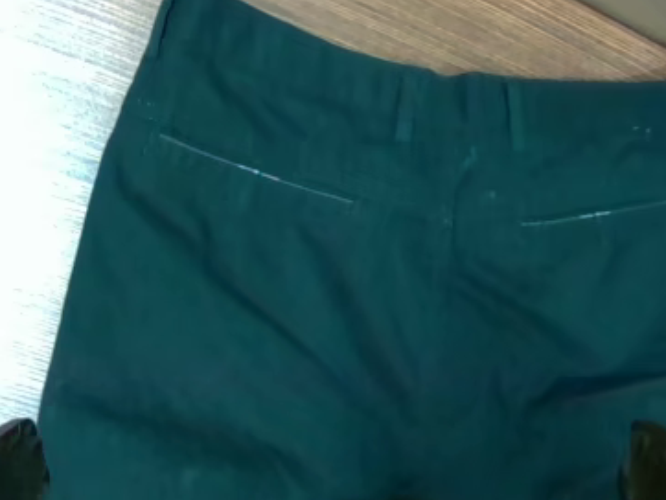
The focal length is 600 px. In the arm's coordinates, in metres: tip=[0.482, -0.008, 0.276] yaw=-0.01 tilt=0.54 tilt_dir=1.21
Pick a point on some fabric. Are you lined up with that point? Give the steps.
Fabric: pixel (424, 272)
Spot straight below the gripper: (243, 310)
Error right in the image ≈ 0.119 m
Error up in the image ≈ 0.024 m
Image right, in the arm's axes = (cos(yaw), sin(yaw)) = (cos(-0.01), sin(-0.01)) = (1.000, -0.010)
Image up, in the arm's axes = (-sin(yaw), cos(yaw)) = (0.010, 1.000)
Move = error right * image right + error up * image up = 0.119 * (1.000, -0.010) + 0.024 * (0.010, 1.000) = (0.119, 0.023) m
Goal = tip + move = (0.482, -0.008) + (0.119, 0.023) = (0.601, 0.015) m
Distance to move = sqrt(0.119^2 + 0.023^2) = 0.121 m
Lined up (within 0.02 m)? 0.121 >= 0.02, so no
